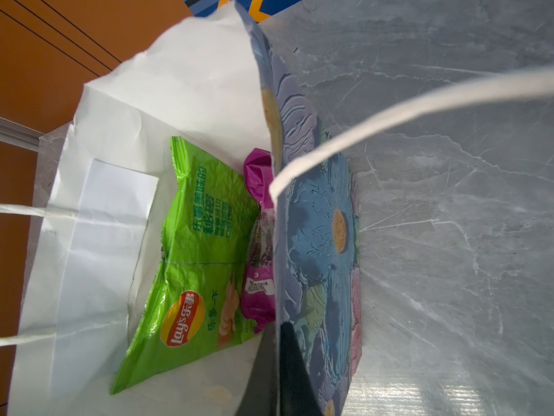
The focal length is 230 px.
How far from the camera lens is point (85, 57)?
483mm

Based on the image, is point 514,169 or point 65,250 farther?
point 514,169

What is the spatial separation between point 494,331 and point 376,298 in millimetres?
121

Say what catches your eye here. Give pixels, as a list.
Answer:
- purple packet (259, 288)

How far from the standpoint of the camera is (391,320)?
0.293 metres

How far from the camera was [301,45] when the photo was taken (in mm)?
402

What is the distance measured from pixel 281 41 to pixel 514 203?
416 millimetres

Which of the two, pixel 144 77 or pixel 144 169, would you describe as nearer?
pixel 144 77

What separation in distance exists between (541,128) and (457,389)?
11.61 inches

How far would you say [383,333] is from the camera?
0.966 feet

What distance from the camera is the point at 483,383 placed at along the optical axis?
254mm

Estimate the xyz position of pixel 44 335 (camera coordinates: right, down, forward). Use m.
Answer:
(-0.189, 0.097, 0.193)

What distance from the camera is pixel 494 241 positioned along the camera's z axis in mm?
268

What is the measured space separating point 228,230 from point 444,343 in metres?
0.275

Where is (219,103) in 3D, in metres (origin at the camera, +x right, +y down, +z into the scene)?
(-0.045, -0.076, 0.179)

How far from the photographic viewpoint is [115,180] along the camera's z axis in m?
0.208

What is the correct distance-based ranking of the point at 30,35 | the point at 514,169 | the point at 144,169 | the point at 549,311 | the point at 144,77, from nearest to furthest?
the point at 144,77 < the point at 144,169 < the point at 549,311 < the point at 514,169 < the point at 30,35

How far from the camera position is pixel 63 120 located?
63.6 cm
